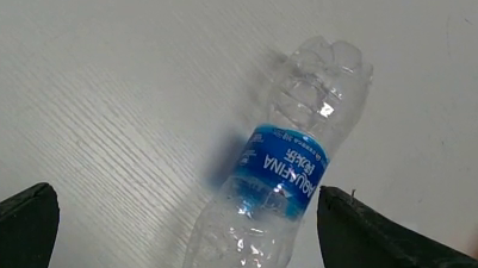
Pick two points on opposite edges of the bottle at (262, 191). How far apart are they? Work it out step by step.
Physical size ≈ 5.2 cm
Edges: (230, 176), (303, 211)
Size in the image = √((303 − 230)² + (211 − 176)²) = 81 px
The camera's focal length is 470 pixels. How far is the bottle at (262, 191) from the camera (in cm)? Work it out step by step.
Distance = focal length × physical size ÷ size in the image = 470 × 5.2 ÷ 81 = 30.2 cm
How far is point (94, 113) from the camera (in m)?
0.32
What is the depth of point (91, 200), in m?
0.31
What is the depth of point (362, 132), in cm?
39.3
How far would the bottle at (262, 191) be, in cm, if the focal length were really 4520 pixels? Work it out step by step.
Distance = focal length × physical size ÷ size in the image = 4520 × 5.2 ÷ 81 = 290.2 cm
